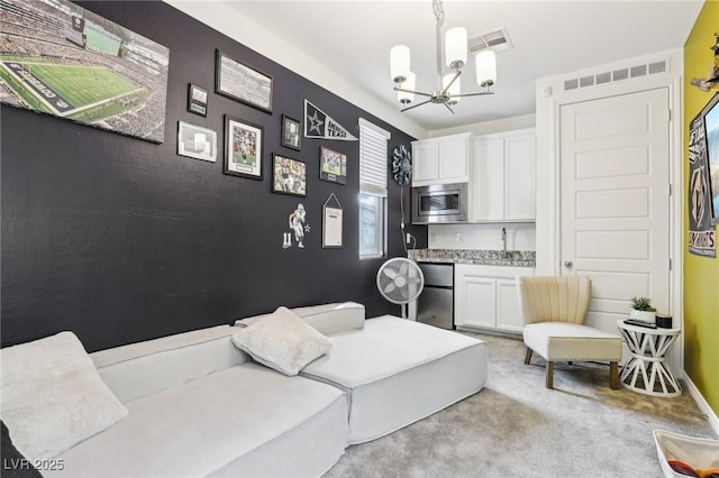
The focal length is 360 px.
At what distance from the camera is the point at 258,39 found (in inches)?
106

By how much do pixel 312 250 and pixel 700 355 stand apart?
287 cm

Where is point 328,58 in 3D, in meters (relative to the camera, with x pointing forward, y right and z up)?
(3.16, -0.27, 1.57)

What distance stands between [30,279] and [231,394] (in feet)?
3.40

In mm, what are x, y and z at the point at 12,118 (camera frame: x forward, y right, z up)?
(1574, -1503, 524)

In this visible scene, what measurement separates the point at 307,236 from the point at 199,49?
5.05ft

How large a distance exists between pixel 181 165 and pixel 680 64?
391cm

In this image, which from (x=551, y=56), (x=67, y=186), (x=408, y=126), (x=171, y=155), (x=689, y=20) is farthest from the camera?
(x=408, y=126)

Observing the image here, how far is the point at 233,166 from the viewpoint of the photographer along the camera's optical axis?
2504 millimetres

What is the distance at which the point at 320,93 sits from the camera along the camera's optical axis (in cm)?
328

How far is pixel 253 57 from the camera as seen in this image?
2668 mm

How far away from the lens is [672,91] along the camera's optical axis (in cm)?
300

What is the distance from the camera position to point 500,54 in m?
3.04

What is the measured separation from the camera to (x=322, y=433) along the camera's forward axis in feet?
5.35

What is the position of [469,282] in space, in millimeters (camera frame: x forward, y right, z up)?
(4312, 1302, -514)

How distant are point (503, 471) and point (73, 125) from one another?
2.61 meters

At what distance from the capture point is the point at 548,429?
2.05 m

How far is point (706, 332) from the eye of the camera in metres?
2.31

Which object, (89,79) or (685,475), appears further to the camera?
(89,79)

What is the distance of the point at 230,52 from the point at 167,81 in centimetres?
57

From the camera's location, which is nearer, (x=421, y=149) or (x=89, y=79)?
(x=89, y=79)

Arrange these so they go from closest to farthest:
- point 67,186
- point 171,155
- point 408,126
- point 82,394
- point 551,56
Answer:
point 82,394
point 67,186
point 171,155
point 551,56
point 408,126

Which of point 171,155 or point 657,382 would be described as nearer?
point 171,155
